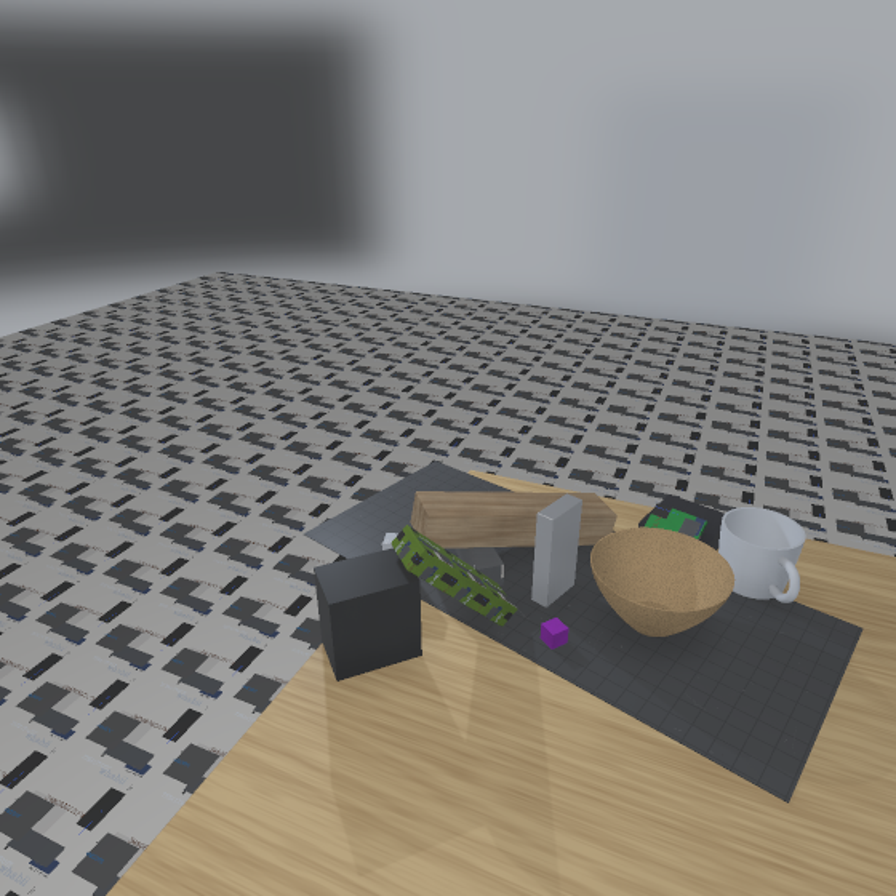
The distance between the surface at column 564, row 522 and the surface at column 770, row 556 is 23cm.
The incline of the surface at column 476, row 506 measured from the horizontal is 11°.
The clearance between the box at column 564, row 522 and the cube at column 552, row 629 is 4cm.
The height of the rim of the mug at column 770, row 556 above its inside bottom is 7cm.
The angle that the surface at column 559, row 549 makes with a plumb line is 0°.
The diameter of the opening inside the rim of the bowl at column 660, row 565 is 14cm.
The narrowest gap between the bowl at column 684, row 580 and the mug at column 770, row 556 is 4cm.
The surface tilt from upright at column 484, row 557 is 89°.
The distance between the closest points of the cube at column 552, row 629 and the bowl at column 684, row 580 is 5cm.
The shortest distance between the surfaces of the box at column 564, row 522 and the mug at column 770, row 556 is 17cm.
